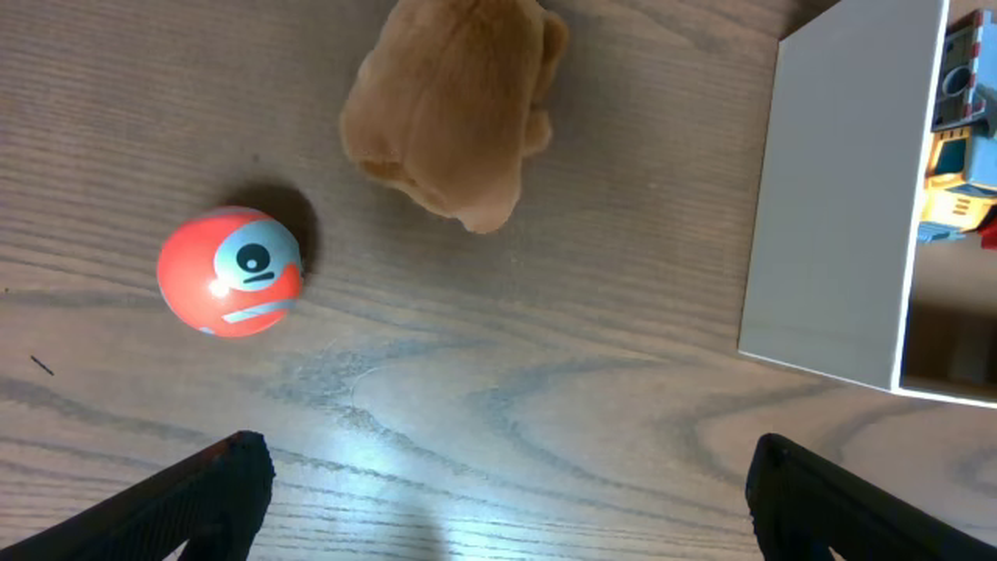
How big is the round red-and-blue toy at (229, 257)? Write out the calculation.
True size ≈ 5.6 cm
Endpoints: (229, 208), (229, 335)
Size in pixels = 335 − 208 = 127 px
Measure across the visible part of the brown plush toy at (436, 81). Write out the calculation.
True size ≈ 9.1 cm
Endpoints: (375, 49), (549, 140)
Size in pixels = √((549 − 375)² + (140 − 49)²) = 196 px
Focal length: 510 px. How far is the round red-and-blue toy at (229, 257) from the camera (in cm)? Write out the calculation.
Depth = focal length × true size ÷ size in pixels = 510 × 5.6 ÷ 127 = 22.5 cm
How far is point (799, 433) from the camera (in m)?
0.306
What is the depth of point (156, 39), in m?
0.252
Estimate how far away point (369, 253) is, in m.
0.269
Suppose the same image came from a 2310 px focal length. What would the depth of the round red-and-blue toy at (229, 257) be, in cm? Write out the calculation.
Depth = focal length × true size ÷ size in pixels = 2310 × 5.6 ÷ 127 = 101.9 cm
